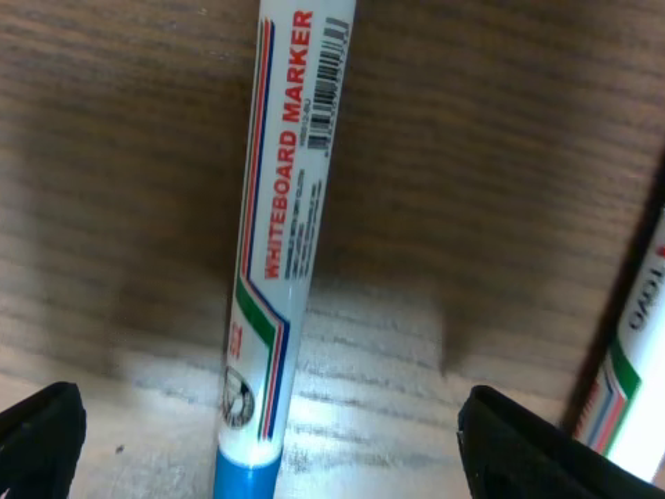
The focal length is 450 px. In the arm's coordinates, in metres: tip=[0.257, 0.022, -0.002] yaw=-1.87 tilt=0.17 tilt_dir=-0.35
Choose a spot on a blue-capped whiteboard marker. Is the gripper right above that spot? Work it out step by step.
Blue-capped whiteboard marker: pixel (302, 25)
Going straight down, the gripper lands at: (263, 409)
Gap right in the picture ≈ 0.006 m
Gap up in the picture ≈ 0.073 m
Picture right, in the arm's axes = (cos(yaw), sin(yaw)) = (cos(-1.87), sin(-1.87)) = (-0.295, -0.956)
Picture up, in the arm's axes = (-sin(yaw), cos(yaw)) = (0.956, -0.295)
Move = gap right × picture right + gap up × picture up = 0.006 × (-0.295, -0.956) + 0.073 × (0.956, -0.295) = (0.068, -0.027) m
New position = tip + move = (0.257, 0.022) + (0.068, -0.027) = (0.325, -0.005) m
Length of the move = √(0.068² + (-0.027)²) = 0.073 m
Lined up (within 0.02 m)? 0.073 ≥ 0.02, so no
